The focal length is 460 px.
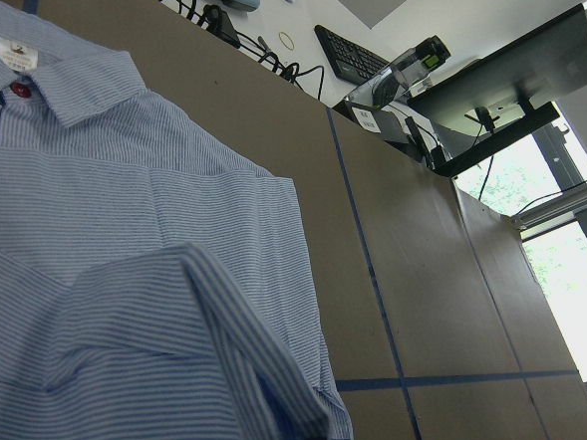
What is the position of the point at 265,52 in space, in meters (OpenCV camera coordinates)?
(-0.051, -0.307, 0.846)

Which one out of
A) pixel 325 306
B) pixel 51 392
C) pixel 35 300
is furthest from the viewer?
pixel 325 306

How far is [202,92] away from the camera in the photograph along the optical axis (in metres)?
0.476

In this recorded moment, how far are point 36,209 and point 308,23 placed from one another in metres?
0.933

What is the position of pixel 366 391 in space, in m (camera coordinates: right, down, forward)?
(0.070, 0.166, 0.449)

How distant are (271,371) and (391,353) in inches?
14.80

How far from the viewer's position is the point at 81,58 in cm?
36.3

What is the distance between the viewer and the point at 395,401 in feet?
1.567

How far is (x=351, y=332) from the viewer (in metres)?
0.475

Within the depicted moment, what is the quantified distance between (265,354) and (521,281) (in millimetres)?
1037

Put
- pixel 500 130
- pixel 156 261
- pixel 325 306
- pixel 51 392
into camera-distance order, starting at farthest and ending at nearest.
pixel 500 130 > pixel 325 306 > pixel 51 392 > pixel 156 261

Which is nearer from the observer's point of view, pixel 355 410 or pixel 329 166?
pixel 355 410

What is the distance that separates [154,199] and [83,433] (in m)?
0.190

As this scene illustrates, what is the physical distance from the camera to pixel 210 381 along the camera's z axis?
0.194 meters

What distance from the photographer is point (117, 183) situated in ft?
1.129

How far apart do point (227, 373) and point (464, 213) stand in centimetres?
88.0

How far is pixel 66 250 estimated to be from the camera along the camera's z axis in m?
0.292

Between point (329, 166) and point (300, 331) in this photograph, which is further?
point (329, 166)

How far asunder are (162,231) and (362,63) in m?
0.966

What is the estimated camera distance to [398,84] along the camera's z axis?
3.076 feet

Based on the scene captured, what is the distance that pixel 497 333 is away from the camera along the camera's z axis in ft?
2.589

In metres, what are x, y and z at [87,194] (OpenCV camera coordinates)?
(-0.142, -0.018, 0.321)

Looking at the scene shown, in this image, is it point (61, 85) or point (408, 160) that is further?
point (408, 160)
